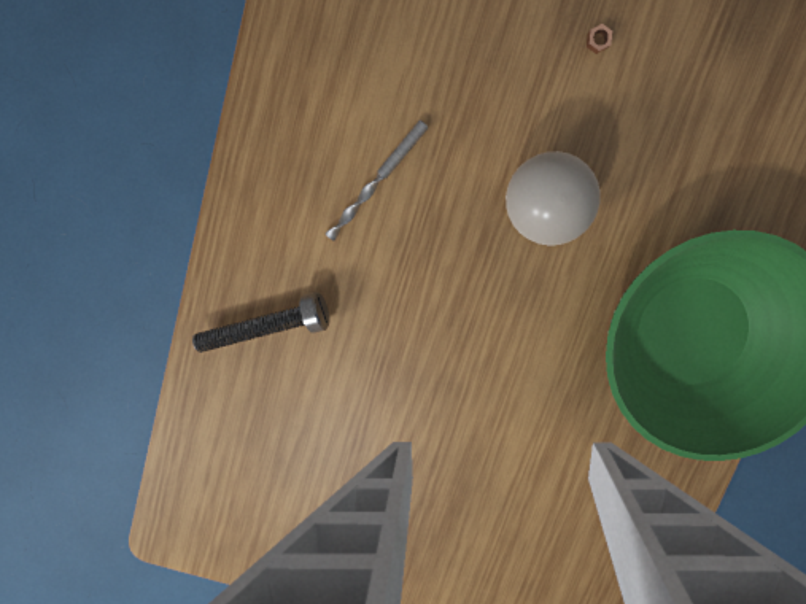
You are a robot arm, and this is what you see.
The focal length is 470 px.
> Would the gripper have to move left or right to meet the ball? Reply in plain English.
Right, I think.
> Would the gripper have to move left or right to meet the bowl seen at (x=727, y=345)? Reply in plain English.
Right, I think.
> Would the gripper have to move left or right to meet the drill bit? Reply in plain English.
Left, I think.
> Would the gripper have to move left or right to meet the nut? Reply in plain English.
Right, I think.
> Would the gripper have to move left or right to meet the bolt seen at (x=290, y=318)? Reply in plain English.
Left, I think.
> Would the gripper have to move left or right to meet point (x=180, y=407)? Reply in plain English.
Left, I think.
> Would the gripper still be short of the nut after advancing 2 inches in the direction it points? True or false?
True
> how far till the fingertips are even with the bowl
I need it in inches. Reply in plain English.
Looks like 4.8 inches.
